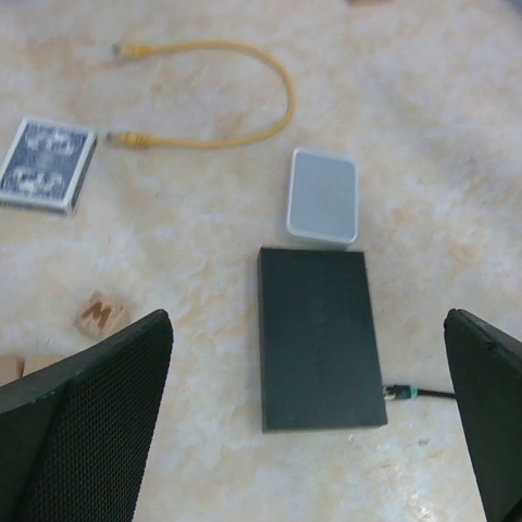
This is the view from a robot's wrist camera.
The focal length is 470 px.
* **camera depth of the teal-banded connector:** 15.8 inches
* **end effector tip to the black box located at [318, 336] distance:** 10.0 inches
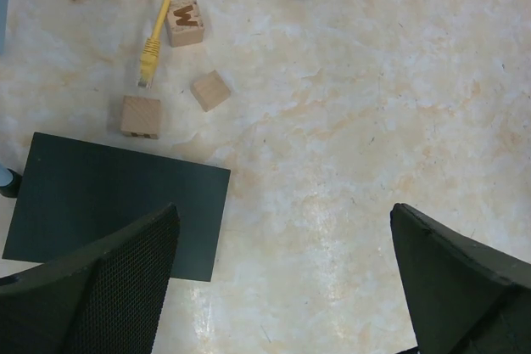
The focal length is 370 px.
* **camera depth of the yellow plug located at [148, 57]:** 12.2 inches
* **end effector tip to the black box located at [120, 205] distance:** 8.0 inches
